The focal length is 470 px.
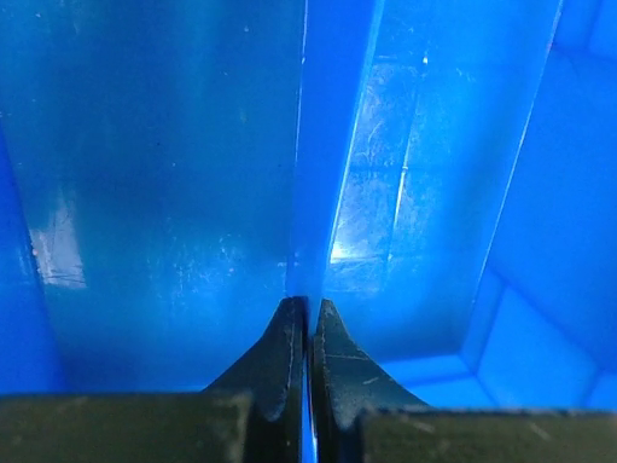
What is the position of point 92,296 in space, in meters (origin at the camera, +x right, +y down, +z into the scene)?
(-0.073, 0.022, 0.159)

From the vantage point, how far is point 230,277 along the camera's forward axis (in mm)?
167

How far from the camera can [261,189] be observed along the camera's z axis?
155 mm

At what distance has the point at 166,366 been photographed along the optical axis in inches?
7.02

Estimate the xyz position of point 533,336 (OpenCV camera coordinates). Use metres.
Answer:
(0.085, 0.040, 0.176)

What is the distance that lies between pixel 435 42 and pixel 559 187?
0.214 ft

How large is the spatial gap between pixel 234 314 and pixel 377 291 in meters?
0.056

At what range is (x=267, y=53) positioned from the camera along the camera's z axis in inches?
5.39

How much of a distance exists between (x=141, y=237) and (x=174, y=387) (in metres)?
0.066

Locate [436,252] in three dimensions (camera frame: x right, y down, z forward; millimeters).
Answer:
(50, 8, 185)

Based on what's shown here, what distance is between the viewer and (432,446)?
3.1 cm

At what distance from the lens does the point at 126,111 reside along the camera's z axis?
13.5 cm

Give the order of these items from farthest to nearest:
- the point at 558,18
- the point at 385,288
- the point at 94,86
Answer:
the point at 385,288 > the point at 558,18 > the point at 94,86

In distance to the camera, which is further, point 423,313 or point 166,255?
point 423,313

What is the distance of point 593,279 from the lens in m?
0.152

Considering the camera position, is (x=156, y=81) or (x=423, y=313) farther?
(x=423, y=313)

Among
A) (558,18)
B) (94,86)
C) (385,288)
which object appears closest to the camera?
(94,86)

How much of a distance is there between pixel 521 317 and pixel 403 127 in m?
0.087

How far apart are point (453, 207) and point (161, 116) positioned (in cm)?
10.8

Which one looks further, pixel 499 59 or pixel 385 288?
pixel 385 288

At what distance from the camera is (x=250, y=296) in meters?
0.173

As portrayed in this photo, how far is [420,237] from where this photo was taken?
7.10 inches

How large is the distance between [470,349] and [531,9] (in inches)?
5.32
